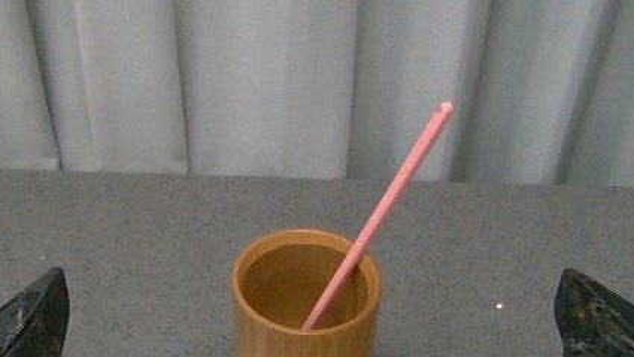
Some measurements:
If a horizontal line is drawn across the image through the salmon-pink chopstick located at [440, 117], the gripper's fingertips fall below it.
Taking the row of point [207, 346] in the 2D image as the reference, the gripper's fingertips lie above it.
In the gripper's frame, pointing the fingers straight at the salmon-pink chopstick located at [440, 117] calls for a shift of 9.0 cm right and 7.0 cm down.
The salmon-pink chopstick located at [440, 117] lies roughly 23.0 cm from the fingertips.
